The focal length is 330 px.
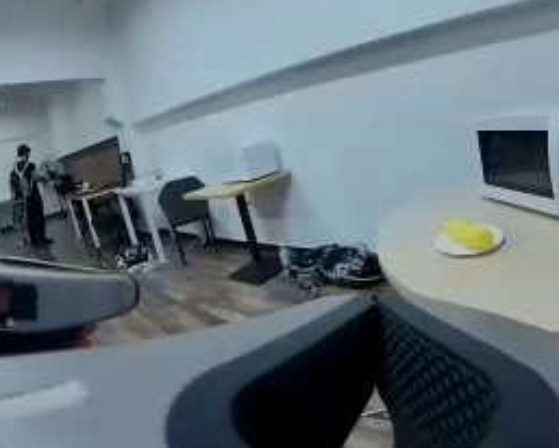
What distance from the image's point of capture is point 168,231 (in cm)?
426.3

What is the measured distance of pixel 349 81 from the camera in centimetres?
192.5

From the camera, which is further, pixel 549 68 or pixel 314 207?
pixel 314 207

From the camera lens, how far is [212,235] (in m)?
3.598

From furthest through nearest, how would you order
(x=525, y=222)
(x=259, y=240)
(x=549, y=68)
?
(x=259, y=240) > (x=549, y=68) > (x=525, y=222)

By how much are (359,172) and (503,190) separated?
1411 millimetres

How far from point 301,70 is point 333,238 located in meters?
1.269

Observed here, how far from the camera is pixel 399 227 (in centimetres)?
86.8

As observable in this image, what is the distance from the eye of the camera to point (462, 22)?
4.270 ft

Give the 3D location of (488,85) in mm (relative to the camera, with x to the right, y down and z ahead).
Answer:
(1058, -684, 1343)

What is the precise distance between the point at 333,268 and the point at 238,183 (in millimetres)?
948

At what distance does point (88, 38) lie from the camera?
3722 millimetres

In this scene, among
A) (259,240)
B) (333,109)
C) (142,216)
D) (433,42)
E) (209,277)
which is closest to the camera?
(433,42)

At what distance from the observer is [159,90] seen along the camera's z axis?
11.052 ft

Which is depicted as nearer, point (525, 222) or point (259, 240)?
point (525, 222)

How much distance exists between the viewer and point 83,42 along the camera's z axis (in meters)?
3.713

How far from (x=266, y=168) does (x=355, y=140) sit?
762 millimetres

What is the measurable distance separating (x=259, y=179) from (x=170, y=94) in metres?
1.559

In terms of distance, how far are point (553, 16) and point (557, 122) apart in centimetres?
115.7

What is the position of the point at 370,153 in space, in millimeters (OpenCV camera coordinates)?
(573, -443, 2008)

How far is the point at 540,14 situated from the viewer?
1010mm

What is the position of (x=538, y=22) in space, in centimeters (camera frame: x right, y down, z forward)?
(121.1, -93.1, 103.5)

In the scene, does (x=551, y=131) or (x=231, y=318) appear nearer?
(x=551, y=131)
